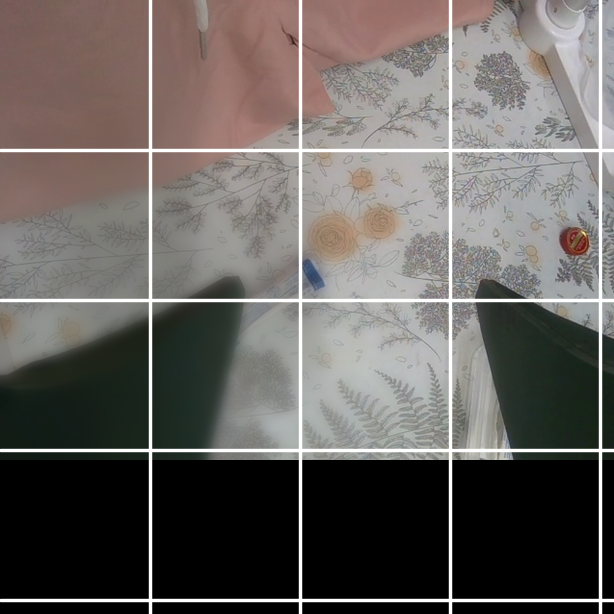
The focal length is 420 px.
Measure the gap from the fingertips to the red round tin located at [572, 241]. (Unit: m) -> 0.29 m
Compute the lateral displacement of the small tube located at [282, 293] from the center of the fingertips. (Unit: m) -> left by 0.06 m
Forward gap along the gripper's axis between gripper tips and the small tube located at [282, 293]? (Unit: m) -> 0.08 m
